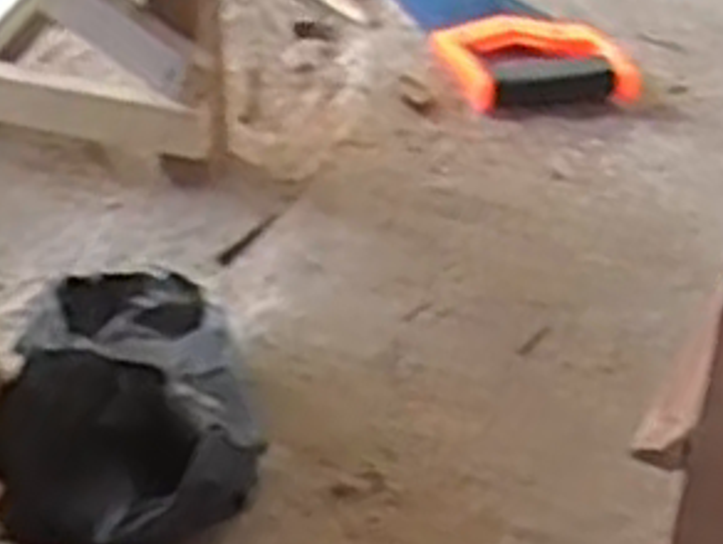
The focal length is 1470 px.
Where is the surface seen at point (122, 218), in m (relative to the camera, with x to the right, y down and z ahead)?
(-0.163, -0.037, 1.010)

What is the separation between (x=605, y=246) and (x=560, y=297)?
0.064m

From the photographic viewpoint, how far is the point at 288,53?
1158 millimetres

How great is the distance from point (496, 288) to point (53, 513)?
1.036ft

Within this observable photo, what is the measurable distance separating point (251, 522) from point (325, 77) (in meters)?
0.435

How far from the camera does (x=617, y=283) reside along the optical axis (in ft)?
3.113

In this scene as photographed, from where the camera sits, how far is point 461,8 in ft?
3.959

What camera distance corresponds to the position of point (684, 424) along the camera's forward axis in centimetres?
71.7

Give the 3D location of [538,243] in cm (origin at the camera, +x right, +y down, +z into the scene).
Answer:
(11.7, -1.9, 96.9)

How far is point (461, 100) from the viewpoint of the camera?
1081 millimetres

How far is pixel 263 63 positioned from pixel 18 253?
0.275m

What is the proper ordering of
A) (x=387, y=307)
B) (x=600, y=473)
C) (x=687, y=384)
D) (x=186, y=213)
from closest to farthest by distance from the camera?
(x=687, y=384) < (x=600, y=473) < (x=387, y=307) < (x=186, y=213)

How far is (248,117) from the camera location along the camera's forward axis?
42.59 inches

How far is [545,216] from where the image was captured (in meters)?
0.987

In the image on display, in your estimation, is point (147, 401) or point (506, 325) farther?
point (506, 325)

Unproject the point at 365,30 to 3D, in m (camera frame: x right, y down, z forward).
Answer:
(0.003, -0.191, 1.161)

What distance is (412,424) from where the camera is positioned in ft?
2.827

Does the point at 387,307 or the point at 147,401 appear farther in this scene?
the point at 387,307

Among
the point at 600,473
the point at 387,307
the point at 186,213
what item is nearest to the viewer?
the point at 600,473

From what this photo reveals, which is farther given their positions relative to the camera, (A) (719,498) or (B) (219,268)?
(B) (219,268)

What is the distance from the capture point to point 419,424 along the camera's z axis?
2.827ft

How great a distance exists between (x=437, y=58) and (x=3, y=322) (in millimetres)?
390

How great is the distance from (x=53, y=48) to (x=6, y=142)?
4.27 inches
